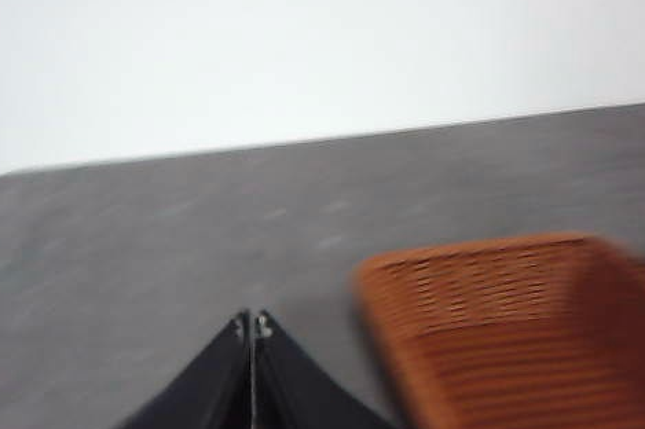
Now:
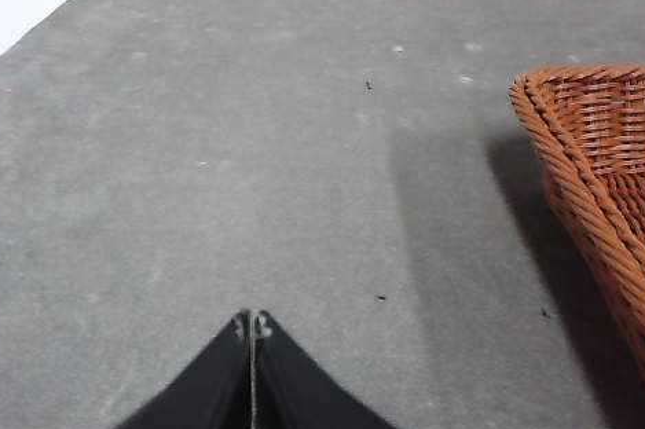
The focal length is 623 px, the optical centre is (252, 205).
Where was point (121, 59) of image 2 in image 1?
[37, 251]
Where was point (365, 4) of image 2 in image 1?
[243, 169]
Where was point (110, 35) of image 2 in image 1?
[22, 223]
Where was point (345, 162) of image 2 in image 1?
hidden
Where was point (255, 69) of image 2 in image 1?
[158, 248]
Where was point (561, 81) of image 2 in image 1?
[396, 265]
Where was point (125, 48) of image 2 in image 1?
[39, 238]
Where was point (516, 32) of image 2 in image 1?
[364, 188]
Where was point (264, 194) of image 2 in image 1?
hidden
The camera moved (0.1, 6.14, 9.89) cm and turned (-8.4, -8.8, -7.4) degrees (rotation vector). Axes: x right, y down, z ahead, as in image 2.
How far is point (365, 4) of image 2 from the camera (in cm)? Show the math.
Match in image 1: (243, 169)
Lens distortion: small
Corrected for the turn = (243, 169) rotated by (8.4, 8.8, 7.4) degrees = (351, 81)
Shift in y = 81 − 4 = 77 px
Pixels from centre = 81 − 205 = -124 px
Depth = (focal length × move down − pixels from centre × move ahead) / shift = (623 × 6.14 − (-124) × 9.89) / 77 = (3825.22 − (-1226.36)) / 77 = 5051.58 / 77 = 65.6 cm
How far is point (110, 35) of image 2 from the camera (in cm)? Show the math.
Match in image 1: (22, 223)
Lens distortion: small
Corrected for the turn = (22, 223) rotated by (8.4, 8.8, 7.4) degrees = (129, 110)
Shift in y = 110 − 35 = 75 px
Pixels from centre = 110 − 205 = -95 px
Depth = (focal length × move down − pixels from centre × move ahead) / shift = (623 × 6.14 − (-95) × 9.89) / 75 = (3825.22 − (-939.55)) / 75 = 4764.77 / 75 = 63.5 cm
